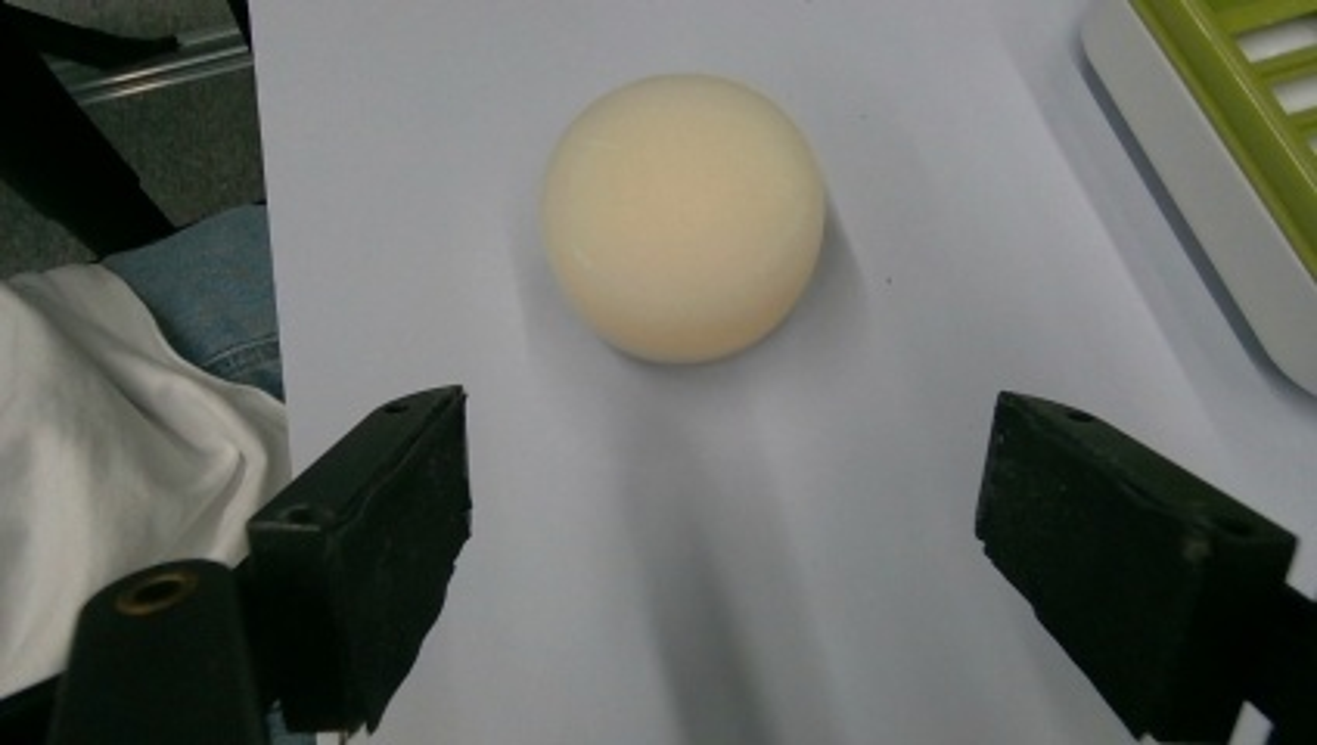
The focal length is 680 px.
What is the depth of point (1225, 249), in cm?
15.7
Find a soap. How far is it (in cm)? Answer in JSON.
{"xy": [681, 212], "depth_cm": 14.1}
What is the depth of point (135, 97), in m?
1.035
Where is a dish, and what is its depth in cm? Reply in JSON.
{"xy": [1228, 169], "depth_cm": 15.1}
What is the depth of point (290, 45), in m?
0.214
